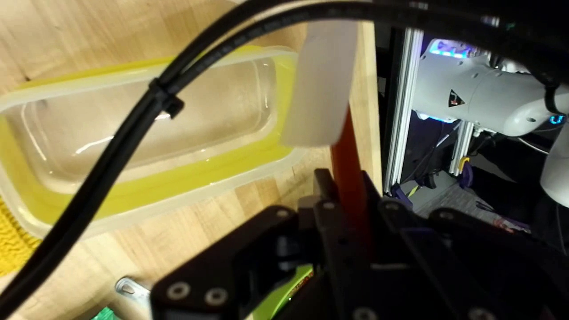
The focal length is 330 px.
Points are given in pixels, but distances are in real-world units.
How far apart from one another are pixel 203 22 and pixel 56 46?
0.374 feet

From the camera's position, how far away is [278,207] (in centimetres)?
12.3

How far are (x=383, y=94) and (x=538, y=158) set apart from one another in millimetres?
1447

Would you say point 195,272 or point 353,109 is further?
point 353,109

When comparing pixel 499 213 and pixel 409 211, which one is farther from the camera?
pixel 499 213

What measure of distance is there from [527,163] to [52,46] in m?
2.171

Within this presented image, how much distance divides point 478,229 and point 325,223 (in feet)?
0.173

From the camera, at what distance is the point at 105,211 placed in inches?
11.19

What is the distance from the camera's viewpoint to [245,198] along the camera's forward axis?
15.67 inches

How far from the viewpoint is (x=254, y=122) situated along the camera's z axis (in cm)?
35.5

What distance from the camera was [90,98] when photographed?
268 mm

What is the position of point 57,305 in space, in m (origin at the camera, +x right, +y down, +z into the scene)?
(-0.232, 0.149, 0.333)

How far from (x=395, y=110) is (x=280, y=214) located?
2.258ft

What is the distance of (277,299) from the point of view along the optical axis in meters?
0.376

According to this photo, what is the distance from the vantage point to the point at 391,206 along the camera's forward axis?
0.128 m

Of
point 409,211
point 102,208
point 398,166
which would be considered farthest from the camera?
point 398,166

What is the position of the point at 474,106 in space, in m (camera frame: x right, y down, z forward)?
(0.366, -0.103, 0.630)

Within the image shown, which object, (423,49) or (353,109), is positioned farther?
(423,49)

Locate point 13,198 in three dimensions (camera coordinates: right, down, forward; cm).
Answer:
(-18.1, 2.5, 21.8)

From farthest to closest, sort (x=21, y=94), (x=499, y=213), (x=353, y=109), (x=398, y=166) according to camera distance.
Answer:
(x=499, y=213) > (x=398, y=166) > (x=353, y=109) > (x=21, y=94)

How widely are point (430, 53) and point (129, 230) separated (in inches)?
26.12

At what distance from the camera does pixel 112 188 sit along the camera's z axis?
0.305 m

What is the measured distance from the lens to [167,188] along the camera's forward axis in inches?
12.37
